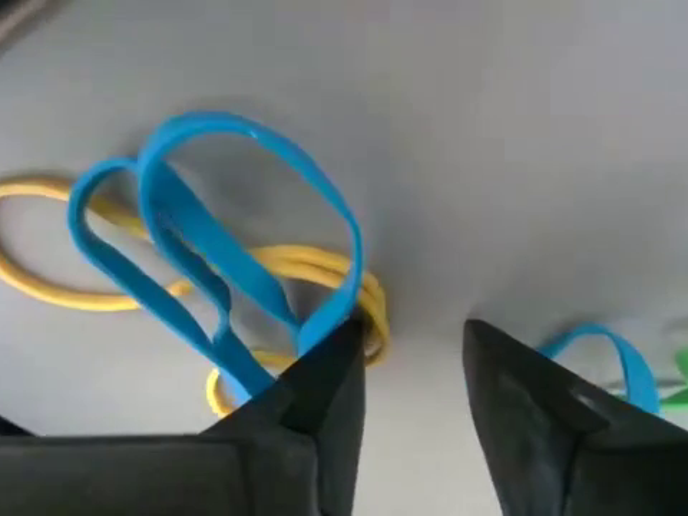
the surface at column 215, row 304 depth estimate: 10 cm
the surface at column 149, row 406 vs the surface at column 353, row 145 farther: the surface at column 149, row 406
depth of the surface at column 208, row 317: 11 cm
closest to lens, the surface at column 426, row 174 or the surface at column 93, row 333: the surface at column 426, row 174
